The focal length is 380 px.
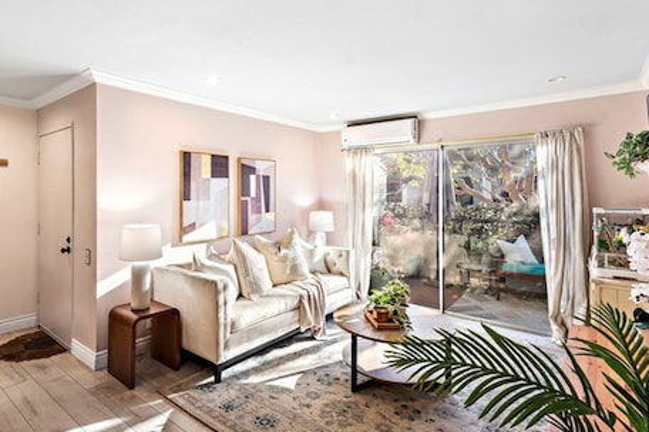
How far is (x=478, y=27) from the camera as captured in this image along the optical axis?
7.61ft

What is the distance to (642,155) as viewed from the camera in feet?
9.09

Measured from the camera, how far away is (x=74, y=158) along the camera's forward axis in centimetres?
314

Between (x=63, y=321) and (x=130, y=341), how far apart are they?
1.18m

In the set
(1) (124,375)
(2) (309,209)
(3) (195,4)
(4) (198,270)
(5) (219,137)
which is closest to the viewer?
(3) (195,4)

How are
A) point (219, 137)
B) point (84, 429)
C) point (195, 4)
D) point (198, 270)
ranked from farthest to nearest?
point (219, 137), point (198, 270), point (84, 429), point (195, 4)

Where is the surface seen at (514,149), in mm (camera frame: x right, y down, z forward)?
(1987, -719, 4284)

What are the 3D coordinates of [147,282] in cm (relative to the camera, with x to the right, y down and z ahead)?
(-144, 53, 299)

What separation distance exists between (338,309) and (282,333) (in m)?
1.08

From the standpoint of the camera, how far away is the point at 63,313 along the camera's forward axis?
3.38m

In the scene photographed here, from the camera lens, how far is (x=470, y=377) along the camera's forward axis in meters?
1.08

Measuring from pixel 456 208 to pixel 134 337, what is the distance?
359 cm

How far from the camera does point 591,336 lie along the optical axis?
7.88ft

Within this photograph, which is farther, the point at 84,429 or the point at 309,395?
the point at 309,395

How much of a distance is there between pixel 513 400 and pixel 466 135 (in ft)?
12.9

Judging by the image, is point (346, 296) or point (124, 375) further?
point (346, 296)

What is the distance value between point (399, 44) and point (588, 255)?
2.81 meters

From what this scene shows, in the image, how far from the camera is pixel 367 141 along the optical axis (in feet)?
16.3

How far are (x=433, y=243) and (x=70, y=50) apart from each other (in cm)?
413

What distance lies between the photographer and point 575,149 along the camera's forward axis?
384 cm

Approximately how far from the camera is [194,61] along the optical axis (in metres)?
2.67

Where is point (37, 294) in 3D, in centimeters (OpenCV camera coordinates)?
(-303, 83, 378)

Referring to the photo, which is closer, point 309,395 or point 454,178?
point 309,395
